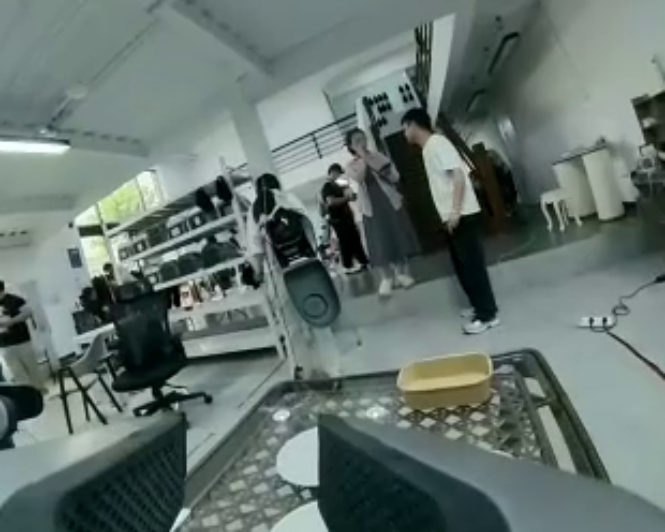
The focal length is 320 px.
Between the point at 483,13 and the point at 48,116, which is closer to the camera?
the point at 48,116

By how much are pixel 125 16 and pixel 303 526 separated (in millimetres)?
2758

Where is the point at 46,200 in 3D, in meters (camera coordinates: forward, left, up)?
(3.492, 4.145, 0.988)

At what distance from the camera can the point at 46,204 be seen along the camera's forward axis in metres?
3.496

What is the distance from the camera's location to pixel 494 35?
3883mm

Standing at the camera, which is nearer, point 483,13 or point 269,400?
point 269,400

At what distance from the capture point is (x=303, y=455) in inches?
20.38

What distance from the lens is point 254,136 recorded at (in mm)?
3228

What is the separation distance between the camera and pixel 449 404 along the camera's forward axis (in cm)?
56.4

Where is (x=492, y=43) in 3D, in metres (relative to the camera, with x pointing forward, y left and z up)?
(4.120, -2.465, 3.110)

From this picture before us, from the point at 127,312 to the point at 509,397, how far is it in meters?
2.588

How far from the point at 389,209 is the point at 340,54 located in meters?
1.623

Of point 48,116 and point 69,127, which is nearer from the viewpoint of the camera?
point 48,116

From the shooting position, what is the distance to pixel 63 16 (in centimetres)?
127.2

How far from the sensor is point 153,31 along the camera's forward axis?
185.2 cm

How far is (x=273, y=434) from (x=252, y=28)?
3.078m

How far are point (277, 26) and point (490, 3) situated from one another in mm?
2536

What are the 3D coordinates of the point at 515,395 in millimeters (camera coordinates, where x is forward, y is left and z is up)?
(546, -332, -224)

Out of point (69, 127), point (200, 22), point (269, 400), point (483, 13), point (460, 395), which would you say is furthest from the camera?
point (483, 13)

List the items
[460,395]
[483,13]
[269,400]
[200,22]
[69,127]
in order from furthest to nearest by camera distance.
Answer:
[483,13], [69,127], [200,22], [269,400], [460,395]

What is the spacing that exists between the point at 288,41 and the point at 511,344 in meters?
3.193

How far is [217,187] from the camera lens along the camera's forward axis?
9.269ft

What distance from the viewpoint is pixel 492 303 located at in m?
2.412
